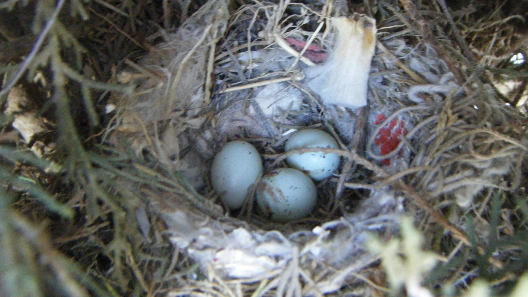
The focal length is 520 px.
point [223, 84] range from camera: 148mm
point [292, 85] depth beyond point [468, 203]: 35mm
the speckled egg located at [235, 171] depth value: 138mm
